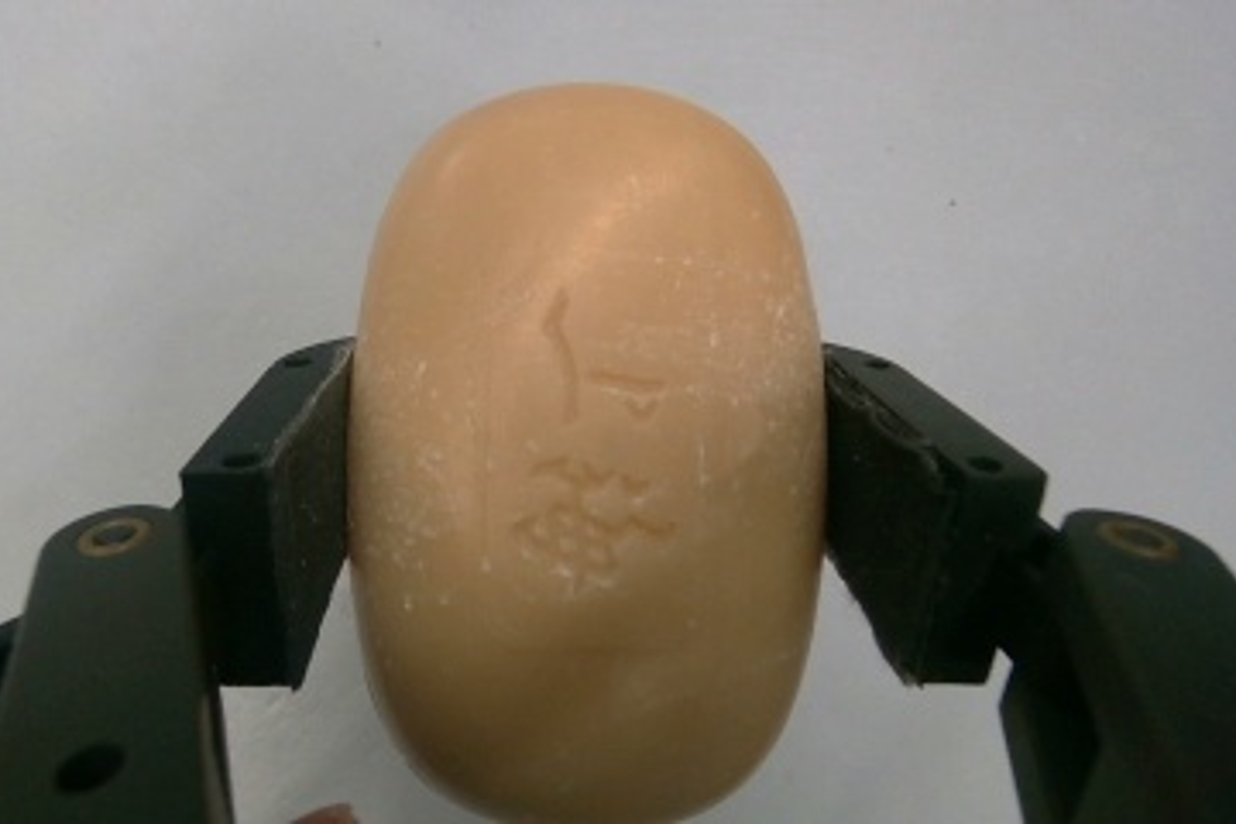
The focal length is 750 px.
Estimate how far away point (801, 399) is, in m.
0.090
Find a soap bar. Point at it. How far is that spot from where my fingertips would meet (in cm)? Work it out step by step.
Where the fingertips would meet: pixel (565, 380), depth ≈ 10.8 cm
Soap bar: pixel (588, 396), depth ≈ 8.1 cm
Ahead = object depth − fingertip depth = 8.1 − 10.8 = -2.7 cm
Right of the fingertips ≈ 0.1 cm
Down from the fingertips ≈ 0.3 cm
Distance = √(ahead² + right² + down²) = √((-2.7)² + 0.1² + 0.3²) = 2.7 cm
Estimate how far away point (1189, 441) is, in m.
0.172
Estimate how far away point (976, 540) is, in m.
0.073
